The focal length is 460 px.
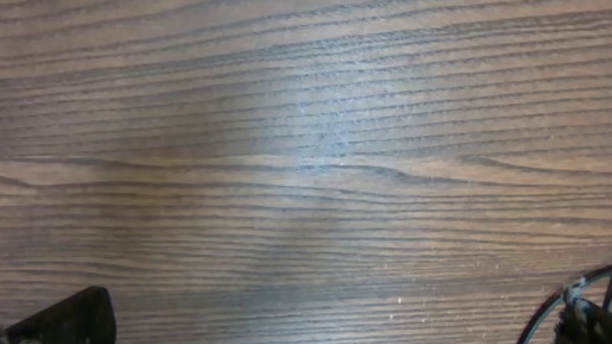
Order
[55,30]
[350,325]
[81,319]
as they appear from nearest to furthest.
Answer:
[81,319], [55,30], [350,325]

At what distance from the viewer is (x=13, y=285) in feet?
0.796

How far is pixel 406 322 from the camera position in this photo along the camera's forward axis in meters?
0.268

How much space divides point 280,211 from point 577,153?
19.1 centimetres

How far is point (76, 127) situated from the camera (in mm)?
242

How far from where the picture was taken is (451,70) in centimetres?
26.4

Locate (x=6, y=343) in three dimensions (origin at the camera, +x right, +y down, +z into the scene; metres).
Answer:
(-0.044, 0.025, 0.071)

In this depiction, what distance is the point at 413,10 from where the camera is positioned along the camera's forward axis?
259 millimetres

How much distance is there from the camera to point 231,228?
254 millimetres

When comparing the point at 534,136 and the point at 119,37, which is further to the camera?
the point at 534,136

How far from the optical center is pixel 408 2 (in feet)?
0.848

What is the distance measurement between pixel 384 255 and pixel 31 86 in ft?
0.680

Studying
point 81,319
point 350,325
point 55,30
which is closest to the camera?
point 81,319

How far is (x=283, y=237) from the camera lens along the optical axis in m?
0.257

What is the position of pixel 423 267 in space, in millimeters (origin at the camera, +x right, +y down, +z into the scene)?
(70, 57, 268)

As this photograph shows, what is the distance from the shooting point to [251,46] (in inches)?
9.84

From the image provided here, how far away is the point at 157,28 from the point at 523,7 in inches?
8.45

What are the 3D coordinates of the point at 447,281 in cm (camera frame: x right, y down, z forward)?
(8.6, 6.6, 27.0)

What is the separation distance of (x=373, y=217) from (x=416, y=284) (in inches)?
1.93

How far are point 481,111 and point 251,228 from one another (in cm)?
15.2

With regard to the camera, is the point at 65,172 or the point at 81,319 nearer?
the point at 81,319

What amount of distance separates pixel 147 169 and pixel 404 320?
0.168 meters

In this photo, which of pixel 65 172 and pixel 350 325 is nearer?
pixel 65 172
